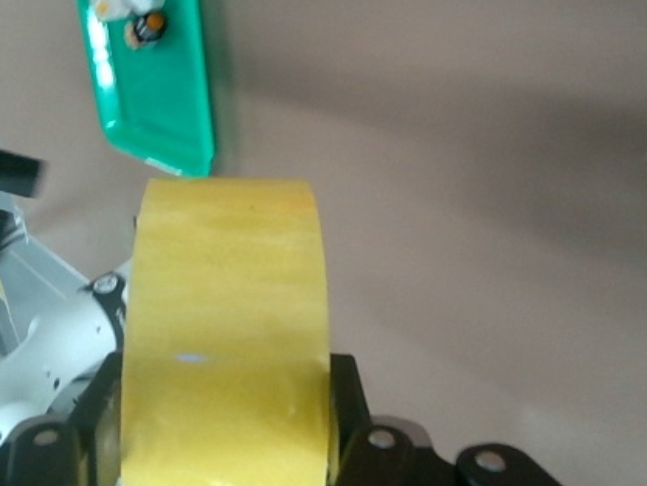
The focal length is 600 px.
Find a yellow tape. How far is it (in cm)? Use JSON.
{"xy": [227, 336], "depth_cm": 14.8}
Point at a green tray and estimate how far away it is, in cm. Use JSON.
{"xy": [151, 92], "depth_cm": 88.0}
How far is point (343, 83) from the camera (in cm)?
61.8
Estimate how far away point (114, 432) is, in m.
0.14
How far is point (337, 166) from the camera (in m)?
0.67
